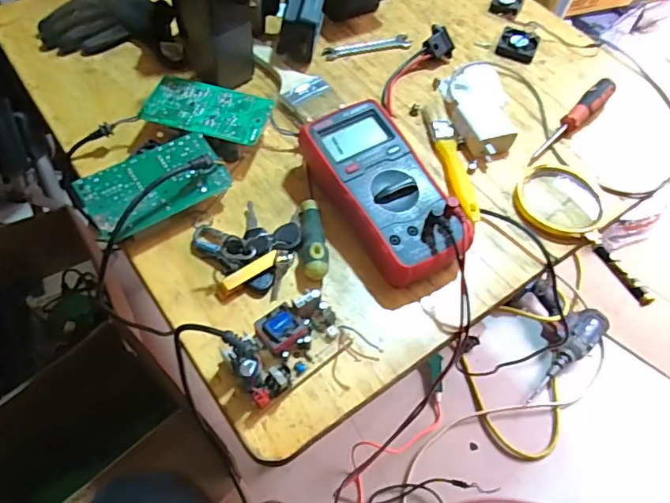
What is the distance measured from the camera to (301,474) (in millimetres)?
847

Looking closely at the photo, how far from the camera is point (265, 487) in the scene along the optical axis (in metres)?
0.826

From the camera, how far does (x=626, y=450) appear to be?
96.9 cm

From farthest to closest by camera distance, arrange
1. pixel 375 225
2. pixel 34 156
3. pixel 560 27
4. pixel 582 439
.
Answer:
1. pixel 582 439
2. pixel 34 156
3. pixel 560 27
4. pixel 375 225

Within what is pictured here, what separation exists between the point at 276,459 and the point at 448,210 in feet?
0.816

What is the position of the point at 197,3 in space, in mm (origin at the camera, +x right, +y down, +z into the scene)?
(-136, -245, 502)

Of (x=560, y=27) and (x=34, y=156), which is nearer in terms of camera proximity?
(x=560, y=27)

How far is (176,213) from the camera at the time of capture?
1.513 feet

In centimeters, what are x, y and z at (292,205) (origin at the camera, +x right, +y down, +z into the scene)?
(-4.2, -4.6, 50.2)

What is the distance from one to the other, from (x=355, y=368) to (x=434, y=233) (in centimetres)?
13.6

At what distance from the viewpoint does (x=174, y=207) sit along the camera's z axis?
460mm

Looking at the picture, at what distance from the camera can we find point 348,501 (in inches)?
33.50

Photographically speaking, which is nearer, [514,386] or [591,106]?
[591,106]

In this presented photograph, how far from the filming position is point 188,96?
52.4cm

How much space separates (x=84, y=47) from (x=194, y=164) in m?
0.276

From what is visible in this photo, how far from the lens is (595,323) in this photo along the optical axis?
1008mm

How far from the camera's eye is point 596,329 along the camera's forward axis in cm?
100.8

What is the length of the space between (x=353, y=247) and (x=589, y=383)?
0.763 metres

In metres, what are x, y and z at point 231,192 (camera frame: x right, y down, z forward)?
(-0.103, -0.059, 0.505)

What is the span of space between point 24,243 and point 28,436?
0.458 metres

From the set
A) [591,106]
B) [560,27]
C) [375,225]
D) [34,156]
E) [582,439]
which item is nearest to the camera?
[375,225]

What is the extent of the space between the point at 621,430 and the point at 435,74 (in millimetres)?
789
